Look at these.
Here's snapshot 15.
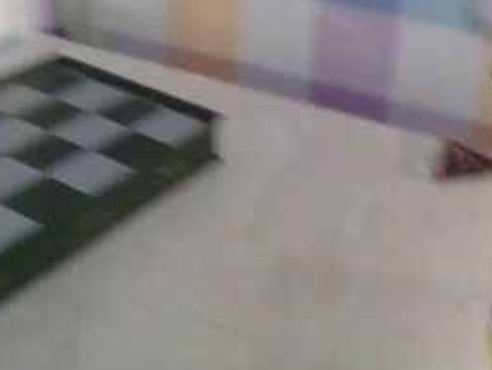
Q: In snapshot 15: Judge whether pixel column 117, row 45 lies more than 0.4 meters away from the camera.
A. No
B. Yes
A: B.
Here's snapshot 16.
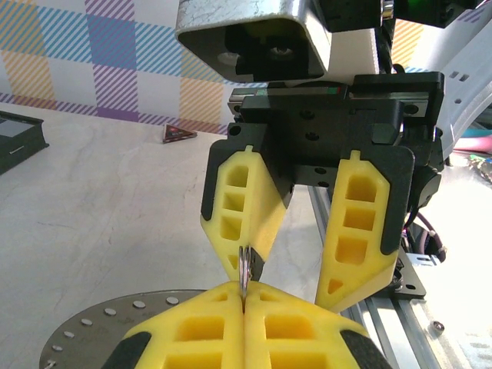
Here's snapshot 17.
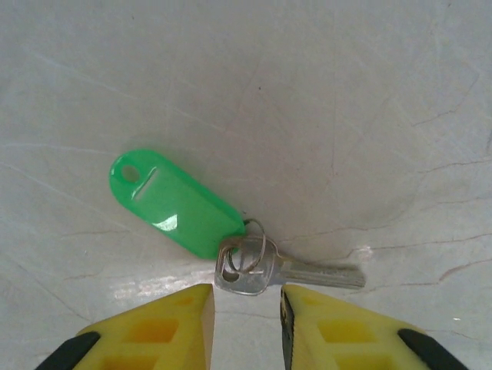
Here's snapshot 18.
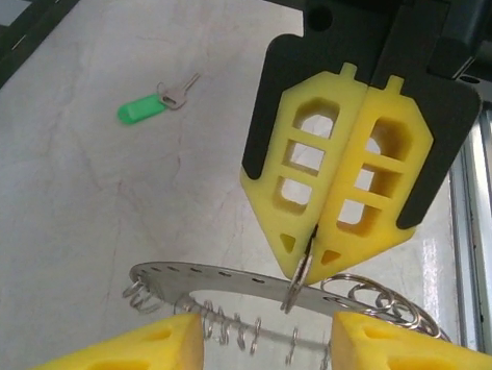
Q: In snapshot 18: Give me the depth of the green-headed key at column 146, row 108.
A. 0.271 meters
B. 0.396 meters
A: B.
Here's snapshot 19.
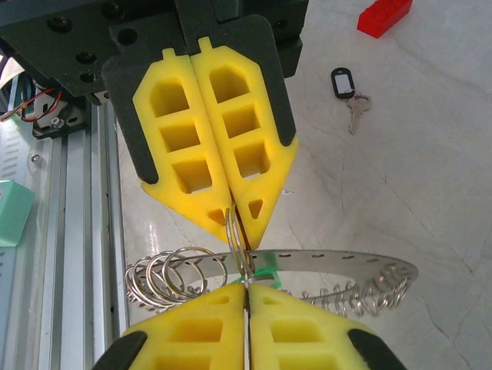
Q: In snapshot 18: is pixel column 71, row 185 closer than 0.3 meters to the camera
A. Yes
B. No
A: B.
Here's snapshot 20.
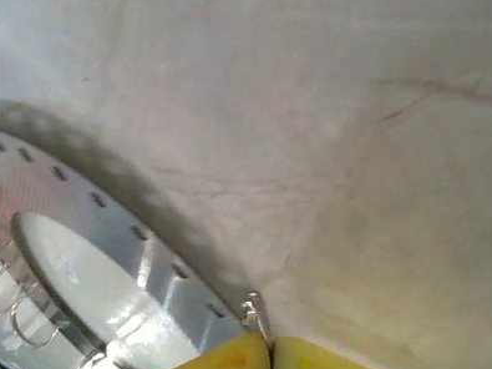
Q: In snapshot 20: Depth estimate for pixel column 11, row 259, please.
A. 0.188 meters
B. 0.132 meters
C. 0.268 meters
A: A.
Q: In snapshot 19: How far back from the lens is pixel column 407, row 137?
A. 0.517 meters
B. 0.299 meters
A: B.
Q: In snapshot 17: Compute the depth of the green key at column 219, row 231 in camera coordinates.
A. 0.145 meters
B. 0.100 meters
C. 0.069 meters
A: B.
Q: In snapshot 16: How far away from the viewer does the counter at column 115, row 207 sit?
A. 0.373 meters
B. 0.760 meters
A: A.
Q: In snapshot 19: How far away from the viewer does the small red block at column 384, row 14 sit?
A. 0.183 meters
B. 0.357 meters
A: B.
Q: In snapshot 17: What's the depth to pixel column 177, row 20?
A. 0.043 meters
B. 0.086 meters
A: B.
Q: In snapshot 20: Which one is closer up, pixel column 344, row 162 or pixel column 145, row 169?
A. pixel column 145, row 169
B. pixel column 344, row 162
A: B.
